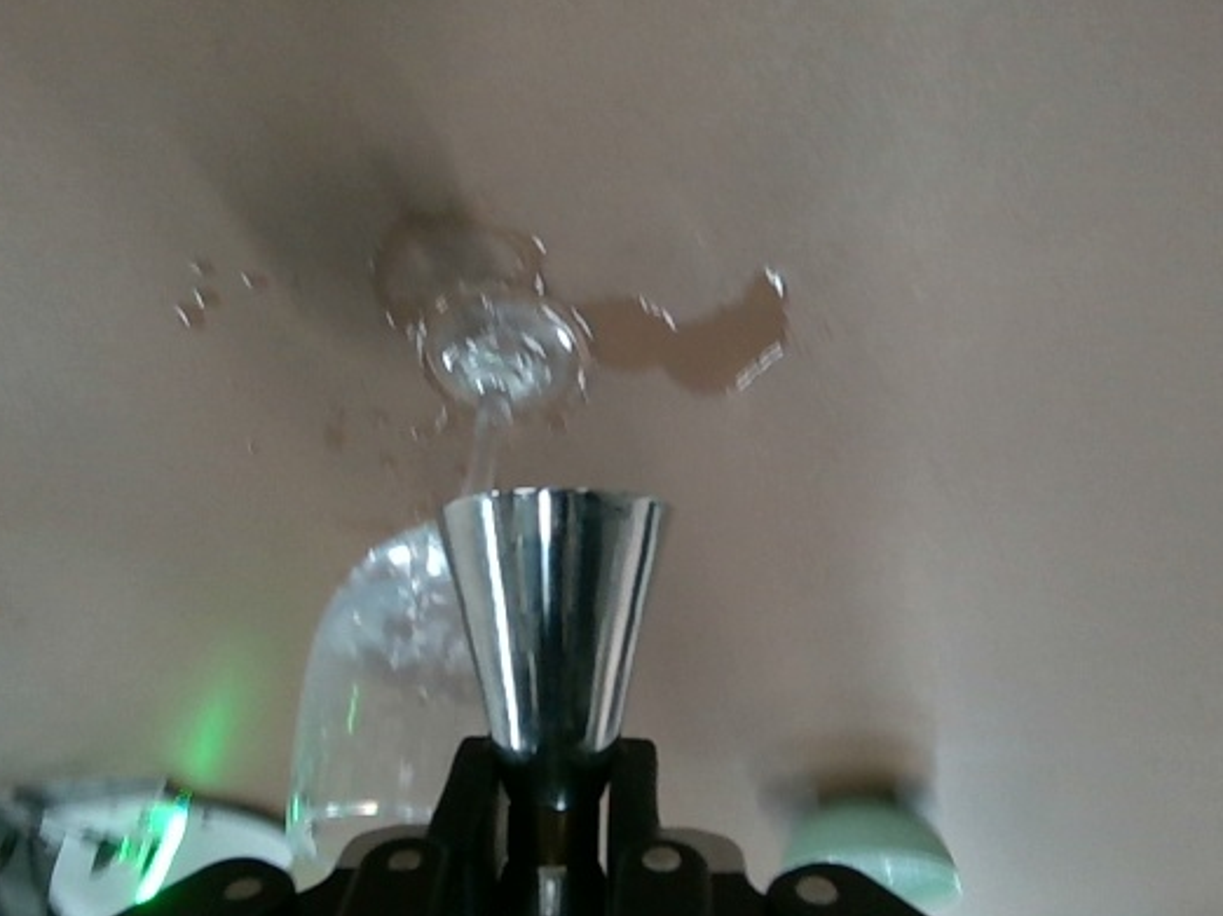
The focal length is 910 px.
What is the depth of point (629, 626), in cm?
14.6
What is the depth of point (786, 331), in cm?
34.4
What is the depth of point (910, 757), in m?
0.623
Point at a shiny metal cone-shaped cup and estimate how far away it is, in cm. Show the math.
Position in the image: (549, 565)
Opposite edges: (552, 490), (552, 807)
Size in pixels = 807 − 490 = 317 px
Real size ≈ 5.2 cm
Depth = focal length × real size / size in pixels = 910 × 5.2 / 317 = 14.9 cm
